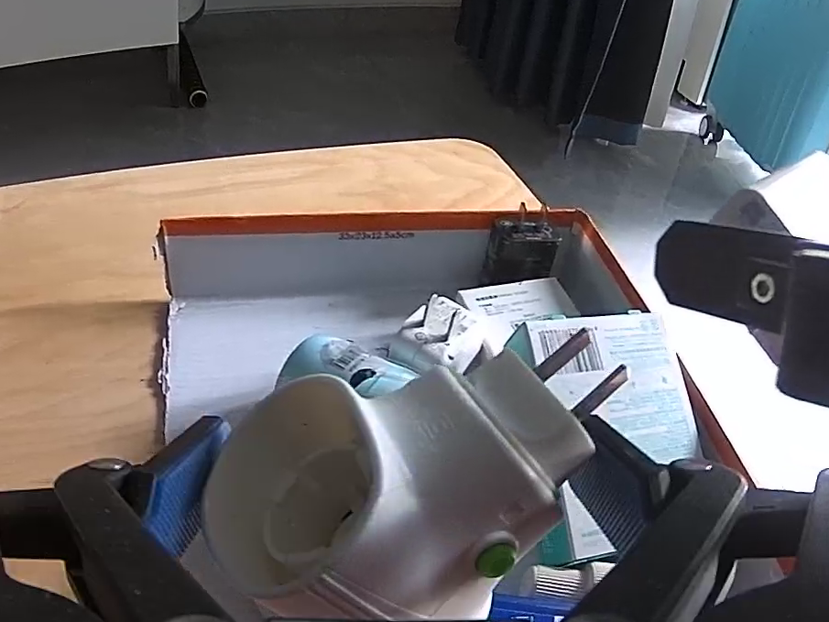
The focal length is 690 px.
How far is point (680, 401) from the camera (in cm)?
26.1
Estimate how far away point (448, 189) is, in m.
0.45
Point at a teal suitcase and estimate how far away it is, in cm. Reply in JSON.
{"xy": [809, 31], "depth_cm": 109.1}
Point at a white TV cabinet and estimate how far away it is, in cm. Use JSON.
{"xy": [21, 4], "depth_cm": 90.0}
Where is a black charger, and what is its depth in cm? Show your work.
Pixel: (520, 242)
Edge pixels: (485, 252), (557, 252)
Size in pixels = 557 − 485 = 72 px
True size ≈ 3.7 cm
Depth = focal length × true size ÷ size in pixels = 690 × 3.7 ÷ 72 = 35.5 cm
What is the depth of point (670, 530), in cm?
8.0
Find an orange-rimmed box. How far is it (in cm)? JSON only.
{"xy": [314, 228], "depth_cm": 32.8}
